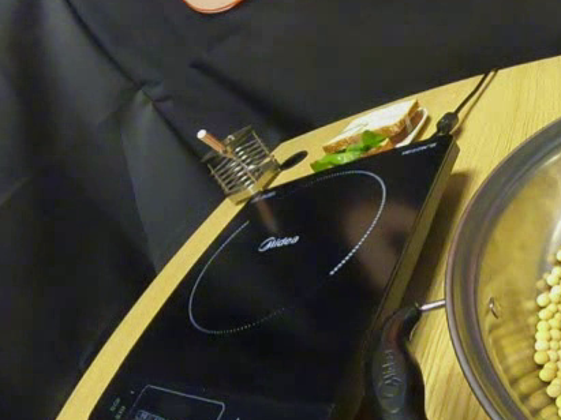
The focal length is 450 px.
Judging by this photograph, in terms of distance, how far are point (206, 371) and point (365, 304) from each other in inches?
4.77

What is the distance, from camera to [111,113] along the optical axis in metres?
1.069

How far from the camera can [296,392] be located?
0.203 m

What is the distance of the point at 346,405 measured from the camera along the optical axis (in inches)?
7.22

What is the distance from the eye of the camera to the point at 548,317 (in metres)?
0.174

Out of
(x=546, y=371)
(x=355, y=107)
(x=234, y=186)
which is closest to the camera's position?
(x=546, y=371)

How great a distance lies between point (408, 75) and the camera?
2.490 feet

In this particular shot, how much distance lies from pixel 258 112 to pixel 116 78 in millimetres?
447

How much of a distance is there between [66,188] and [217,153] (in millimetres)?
514

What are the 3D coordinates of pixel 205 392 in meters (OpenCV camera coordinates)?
(-0.054, 0.123, 0.250)

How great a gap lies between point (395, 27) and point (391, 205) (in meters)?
0.553

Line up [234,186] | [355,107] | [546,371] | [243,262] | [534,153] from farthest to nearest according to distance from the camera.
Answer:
[355,107] > [234,186] > [243,262] > [534,153] > [546,371]

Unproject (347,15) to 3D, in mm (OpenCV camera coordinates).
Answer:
(92, -405, 729)

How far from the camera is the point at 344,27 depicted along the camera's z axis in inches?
29.48

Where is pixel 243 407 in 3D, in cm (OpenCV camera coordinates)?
(-2.7, 11.8, 21.7)

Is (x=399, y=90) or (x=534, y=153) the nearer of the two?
(x=534, y=153)

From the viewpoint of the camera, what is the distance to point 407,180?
0.322 m

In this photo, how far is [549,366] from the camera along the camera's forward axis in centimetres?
15.2

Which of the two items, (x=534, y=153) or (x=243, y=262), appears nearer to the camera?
(x=534, y=153)

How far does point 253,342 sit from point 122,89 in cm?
103.5

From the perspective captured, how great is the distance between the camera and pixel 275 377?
0.223m

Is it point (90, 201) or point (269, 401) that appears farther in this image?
point (90, 201)

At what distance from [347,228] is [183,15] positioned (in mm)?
820
